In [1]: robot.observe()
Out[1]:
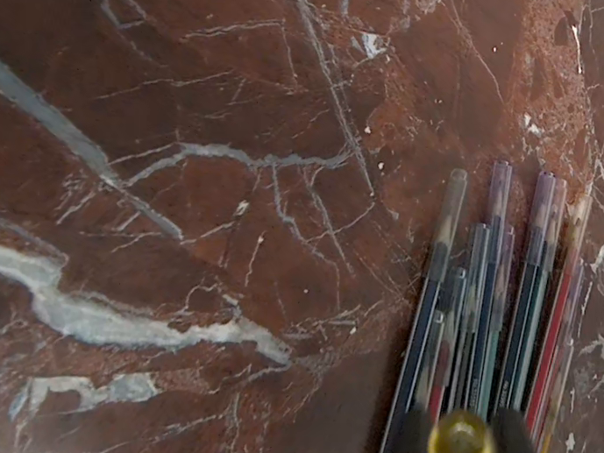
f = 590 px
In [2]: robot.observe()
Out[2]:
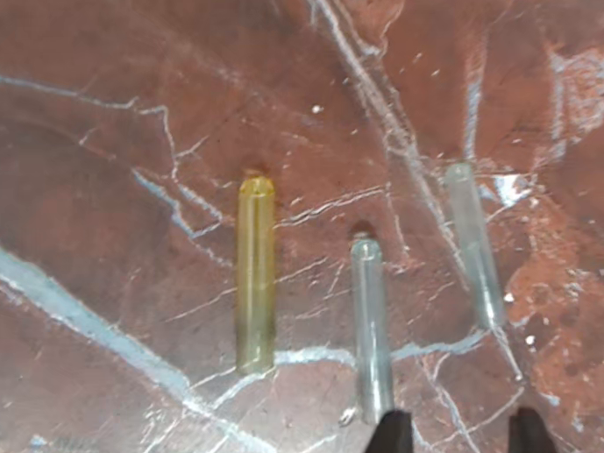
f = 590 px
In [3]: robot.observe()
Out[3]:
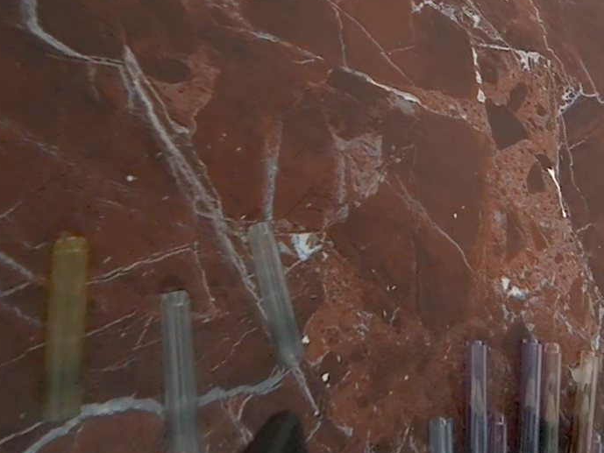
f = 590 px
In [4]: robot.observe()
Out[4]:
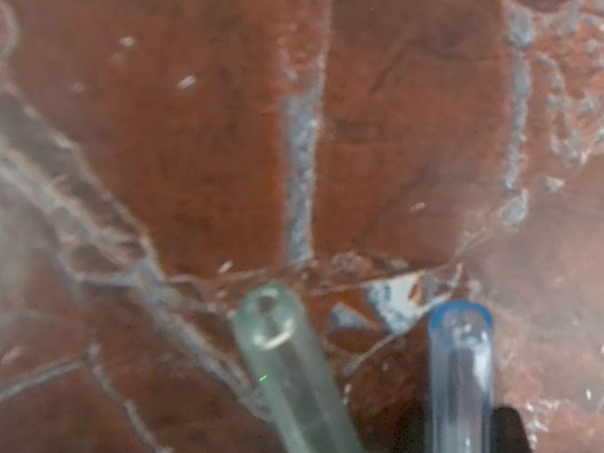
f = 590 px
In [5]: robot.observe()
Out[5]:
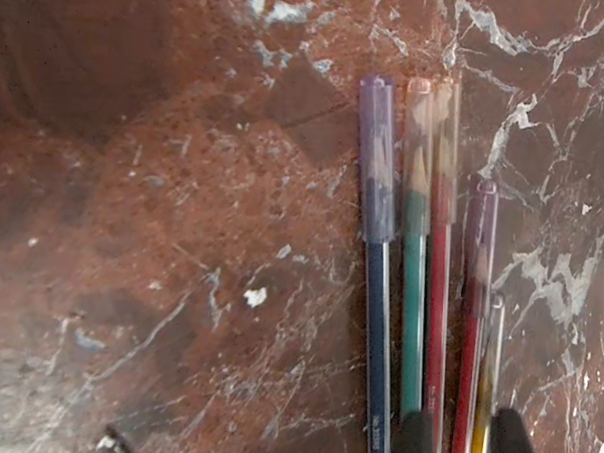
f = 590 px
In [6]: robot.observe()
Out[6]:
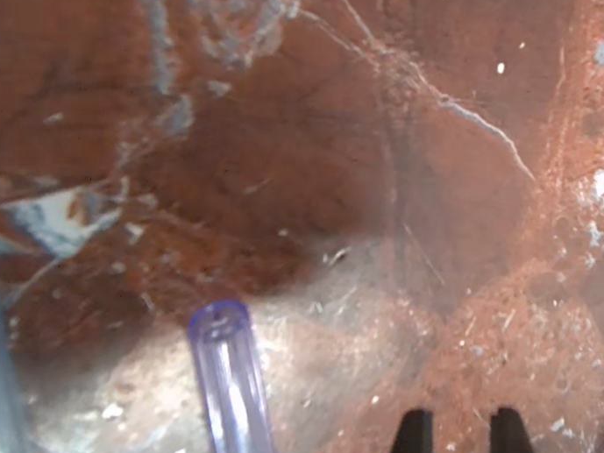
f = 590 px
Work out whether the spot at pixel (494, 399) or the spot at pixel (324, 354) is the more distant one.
the spot at pixel (494, 399)

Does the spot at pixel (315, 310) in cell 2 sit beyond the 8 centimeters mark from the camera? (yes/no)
yes

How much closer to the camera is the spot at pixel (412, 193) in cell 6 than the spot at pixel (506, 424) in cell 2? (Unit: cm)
7.7 centimeters

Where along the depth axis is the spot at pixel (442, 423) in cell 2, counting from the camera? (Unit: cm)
19.0 centimeters

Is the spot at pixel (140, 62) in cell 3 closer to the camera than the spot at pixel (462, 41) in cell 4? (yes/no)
no

